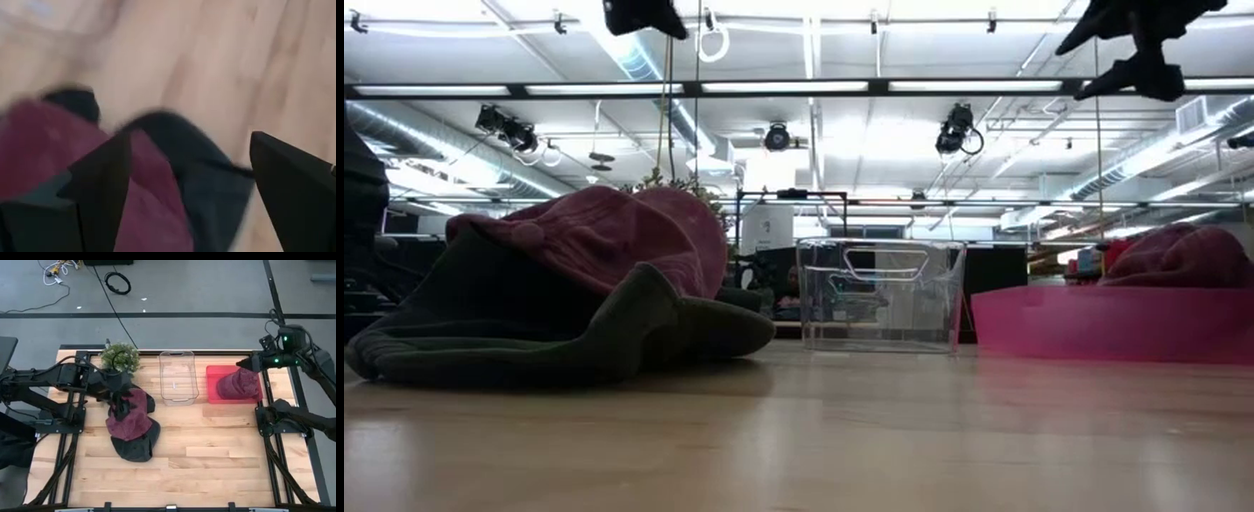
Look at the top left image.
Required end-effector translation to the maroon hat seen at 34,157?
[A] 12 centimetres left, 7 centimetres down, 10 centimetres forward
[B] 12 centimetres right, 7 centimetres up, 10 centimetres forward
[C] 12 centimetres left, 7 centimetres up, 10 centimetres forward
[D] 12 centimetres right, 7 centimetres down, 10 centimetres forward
A
